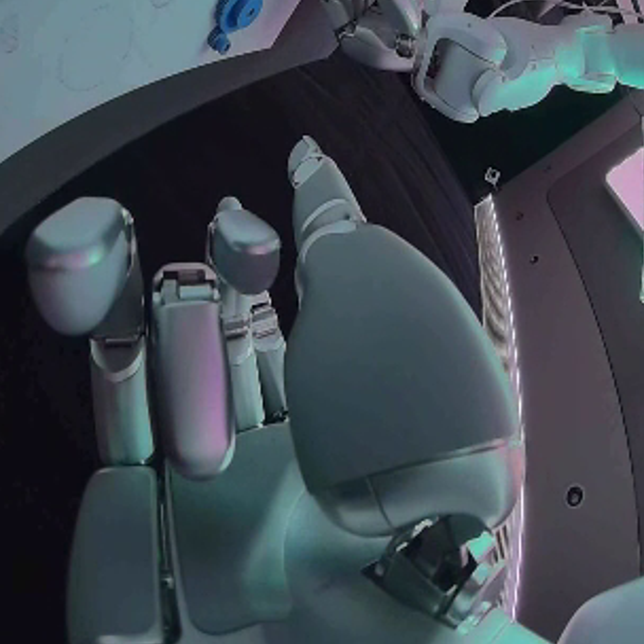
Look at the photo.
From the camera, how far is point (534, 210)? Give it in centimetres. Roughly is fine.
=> It's about 197 centimetres away.
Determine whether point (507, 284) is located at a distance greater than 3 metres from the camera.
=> No.
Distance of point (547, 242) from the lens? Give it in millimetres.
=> Around 1739 millimetres.
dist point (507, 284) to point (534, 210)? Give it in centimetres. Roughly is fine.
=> Roughly 69 centimetres.
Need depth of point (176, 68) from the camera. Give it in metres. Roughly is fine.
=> 0.23 metres.
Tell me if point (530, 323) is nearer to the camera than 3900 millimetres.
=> Yes.
